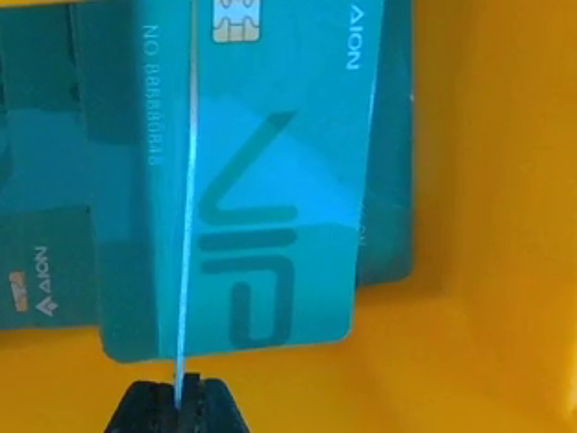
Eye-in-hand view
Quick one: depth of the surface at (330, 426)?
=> approximately 5.9 inches
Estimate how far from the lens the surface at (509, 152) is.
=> approximately 5.8 inches
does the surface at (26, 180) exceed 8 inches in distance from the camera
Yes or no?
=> no
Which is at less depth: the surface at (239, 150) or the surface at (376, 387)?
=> the surface at (239, 150)
